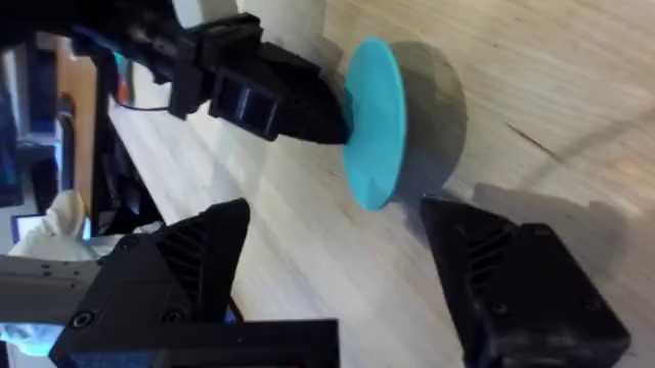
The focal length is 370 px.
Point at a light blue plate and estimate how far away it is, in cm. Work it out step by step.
Location: (374, 98)
Edges: (373, 39), (376, 209)
Size in pixels = √((376 - 373)² + (209 - 39)²) = 170 px
Actual size ≈ 10.9 cm
Distance = focal length · actual size / size in pixels = 370 · 10.9 / 170 = 23.7 cm
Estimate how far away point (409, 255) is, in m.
0.276
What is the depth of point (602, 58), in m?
0.179
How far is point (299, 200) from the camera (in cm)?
36.8
